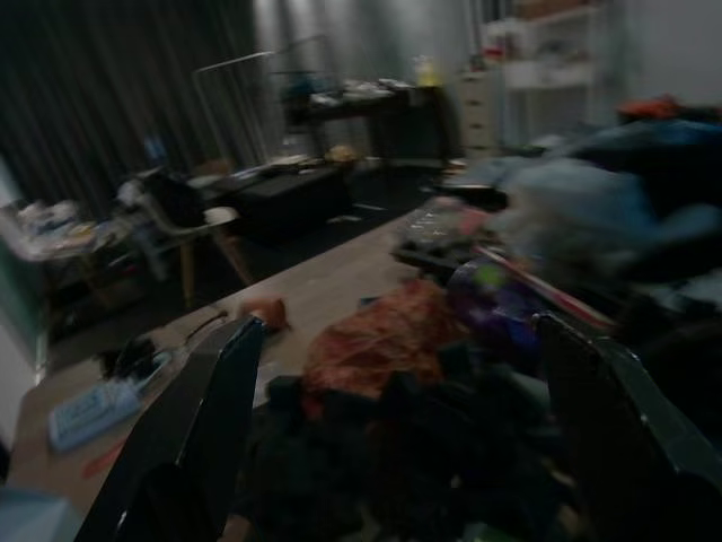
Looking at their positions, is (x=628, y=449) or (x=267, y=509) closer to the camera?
(x=628, y=449)

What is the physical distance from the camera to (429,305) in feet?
1.221

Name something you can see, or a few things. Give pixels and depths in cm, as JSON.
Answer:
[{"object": "orange wrapper", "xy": [377, 343], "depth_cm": 34.7}]

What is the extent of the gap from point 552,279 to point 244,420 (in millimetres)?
368

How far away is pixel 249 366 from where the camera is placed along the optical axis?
98 mm

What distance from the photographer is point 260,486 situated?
0.921 feet

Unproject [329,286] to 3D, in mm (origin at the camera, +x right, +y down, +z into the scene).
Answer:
(-50, 24, 638)

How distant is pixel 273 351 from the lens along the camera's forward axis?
51.1 centimetres

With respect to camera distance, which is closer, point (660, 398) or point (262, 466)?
point (660, 398)

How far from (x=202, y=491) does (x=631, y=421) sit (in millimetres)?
68

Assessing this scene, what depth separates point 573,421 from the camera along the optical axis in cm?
9.0

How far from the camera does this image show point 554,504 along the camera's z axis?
0.250 meters

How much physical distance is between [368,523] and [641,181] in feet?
1.133

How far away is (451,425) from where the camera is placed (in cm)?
26.5

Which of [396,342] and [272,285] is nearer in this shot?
[396,342]

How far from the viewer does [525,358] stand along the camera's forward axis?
351mm

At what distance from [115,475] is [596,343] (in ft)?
0.274

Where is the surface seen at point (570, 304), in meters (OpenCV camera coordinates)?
(0.154, 0.027, 0.347)
